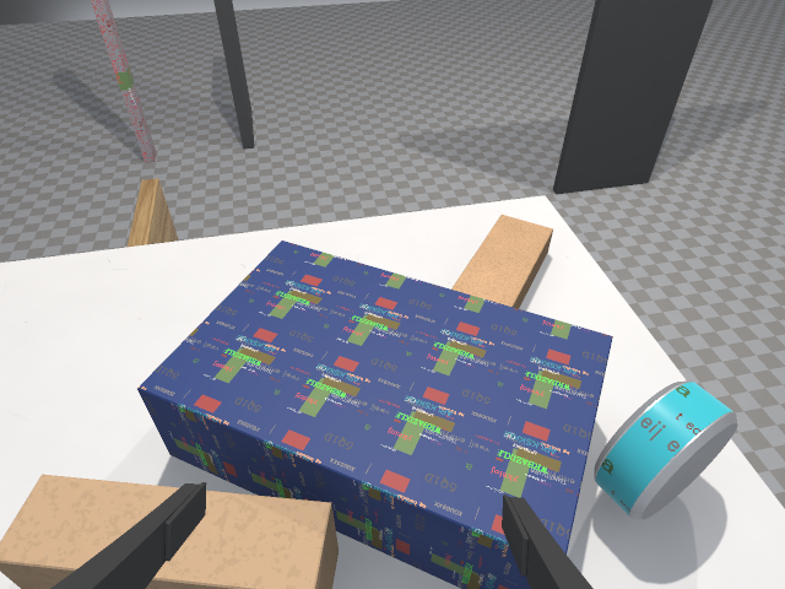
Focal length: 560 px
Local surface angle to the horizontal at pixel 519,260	0°
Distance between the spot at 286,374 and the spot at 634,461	20.3 centimeters
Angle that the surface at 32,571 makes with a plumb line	1°
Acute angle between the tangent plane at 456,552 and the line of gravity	0°
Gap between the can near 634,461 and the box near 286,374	0.9 centimeters
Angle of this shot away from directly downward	47°
